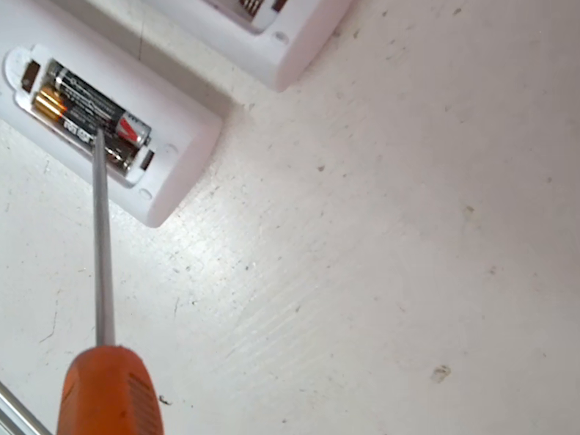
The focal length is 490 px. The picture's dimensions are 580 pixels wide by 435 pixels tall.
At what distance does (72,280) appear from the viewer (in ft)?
0.726

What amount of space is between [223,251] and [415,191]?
0.245ft

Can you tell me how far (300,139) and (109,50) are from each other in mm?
78

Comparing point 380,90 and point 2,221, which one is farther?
point 2,221

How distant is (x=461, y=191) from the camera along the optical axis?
0.201 m

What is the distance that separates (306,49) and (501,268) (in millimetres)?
103

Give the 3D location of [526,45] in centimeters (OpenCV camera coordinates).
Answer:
(6.8, -4.9, 18.5)

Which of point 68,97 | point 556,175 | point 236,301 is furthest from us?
point 236,301

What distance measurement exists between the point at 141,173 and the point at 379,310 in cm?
10.8

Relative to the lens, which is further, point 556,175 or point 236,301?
point 236,301

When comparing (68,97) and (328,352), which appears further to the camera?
(328,352)

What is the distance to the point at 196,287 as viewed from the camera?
21.9 cm

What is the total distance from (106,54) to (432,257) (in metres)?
0.141

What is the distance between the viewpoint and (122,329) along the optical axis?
229 millimetres

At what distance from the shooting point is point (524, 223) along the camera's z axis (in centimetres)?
20.4

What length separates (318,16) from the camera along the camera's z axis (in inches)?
6.39

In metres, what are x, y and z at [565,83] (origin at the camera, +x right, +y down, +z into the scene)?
(0.079, -0.038, 0.188)

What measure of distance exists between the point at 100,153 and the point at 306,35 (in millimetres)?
79

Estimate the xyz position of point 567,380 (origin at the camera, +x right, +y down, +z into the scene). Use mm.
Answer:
(95, 56, 223)

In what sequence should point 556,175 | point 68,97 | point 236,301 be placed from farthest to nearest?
point 236,301 > point 556,175 > point 68,97

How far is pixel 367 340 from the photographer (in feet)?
0.731

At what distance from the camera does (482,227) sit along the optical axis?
0.205 m

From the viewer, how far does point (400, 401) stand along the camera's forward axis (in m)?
0.231
